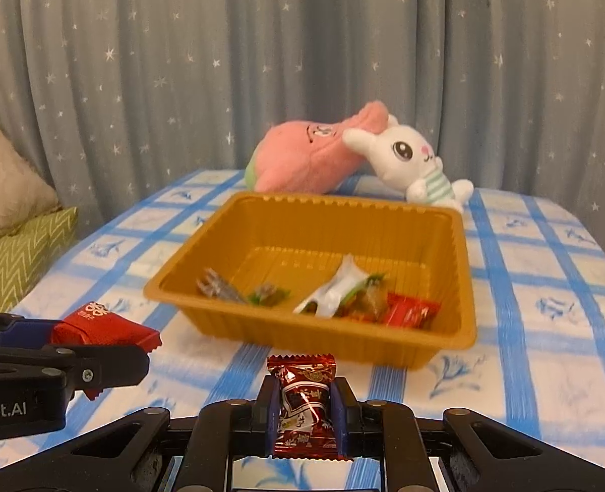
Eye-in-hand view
<question>If I'm looking through this camera, how far away is the spot at 467,163? No need to be exact. Use a full sentence.</question>
<answer>The spot at 467,163 appears at a camera distance of 69 cm.</answer>
<question>How far is the green zigzag cushion seen at 18,260 from where the picture was taken? No need to be exact. Use a full sentence.</question>
<answer>From where the picture was taken, the green zigzag cushion seen at 18,260 is about 72 cm away.</answer>
<question>Where along the depth axis is the spot at 365,92, counting from the camera? No need to be exact. Tell me briefly.</question>
<answer>The spot at 365,92 is at a depth of 66 cm.</answer>
<question>How far does the spot at 208,487 lie from the point of view of this shot? No need to be exact. Use a full sentence.</question>
<answer>From the viewpoint of this photo, the spot at 208,487 is 5 cm away.</answer>
<question>I want to know how far the spot at 126,150 is from the camera. No need to be exact. Use a full sentence.</question>
<answer>The distance between the lens and the spot at 126,150 is 88 cm.</answer>
<question>Is the separation between the spot at 598,193 and the camera under 100 cm?</question>
<answer>Yes.</answer>
<question>Can you see whether the spot at 534,191 or the spot at 186,257 is farther from the camera? Use a full sentence.</question>
<answer>Of the two, the spot at 534,191 and the spot at 186,257, the farther is the spot at 534,191.</answer>
<question>Taking depth into account, what's the distance between the spot at 208,487 and the green zigzag cushion seen at 18,260? No need to be exact. Use a full sentence.</question>
<answer>Measured point to point, the spot at 208,487 and the green zigzag cushion seen at 18,260 are 95 cm apart.</answer>
